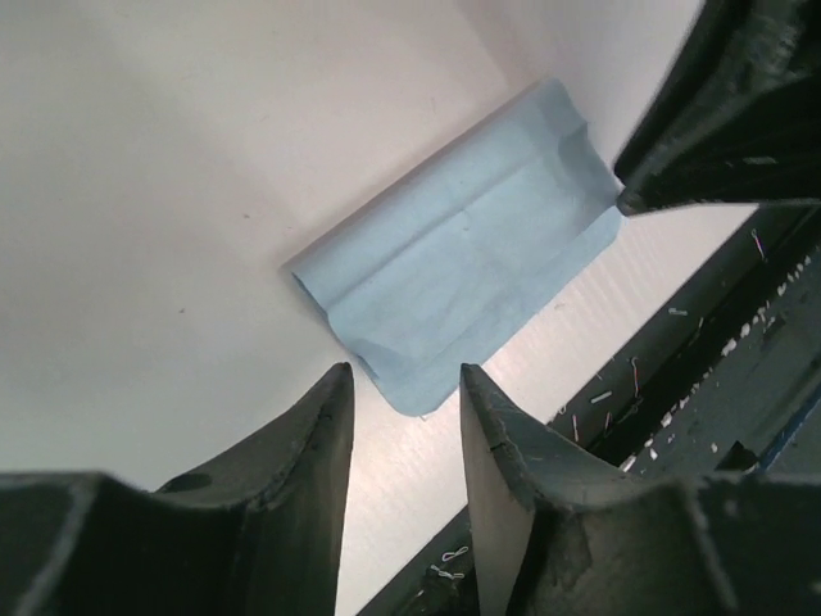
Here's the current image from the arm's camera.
How wide is the light-blue cloth, so I know how far to open the claw, in centimeters? Digits only.
Answer:
7.5
